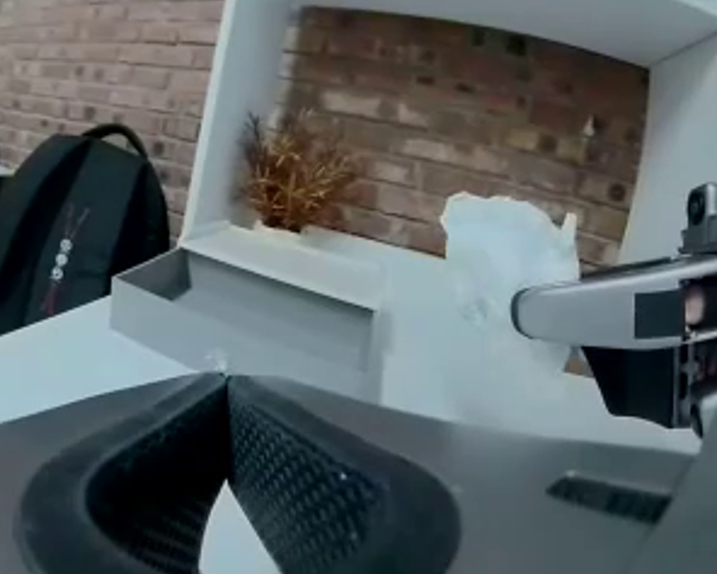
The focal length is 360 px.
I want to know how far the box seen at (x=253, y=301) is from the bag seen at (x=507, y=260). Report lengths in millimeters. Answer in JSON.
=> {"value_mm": 302}
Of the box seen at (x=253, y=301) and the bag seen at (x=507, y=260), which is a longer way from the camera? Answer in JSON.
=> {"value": "box"}
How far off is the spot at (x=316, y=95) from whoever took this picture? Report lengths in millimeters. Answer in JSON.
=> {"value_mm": 690}
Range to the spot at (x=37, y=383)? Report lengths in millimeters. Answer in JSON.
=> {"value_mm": 207}
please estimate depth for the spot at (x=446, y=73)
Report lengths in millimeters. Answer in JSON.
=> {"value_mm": 668}
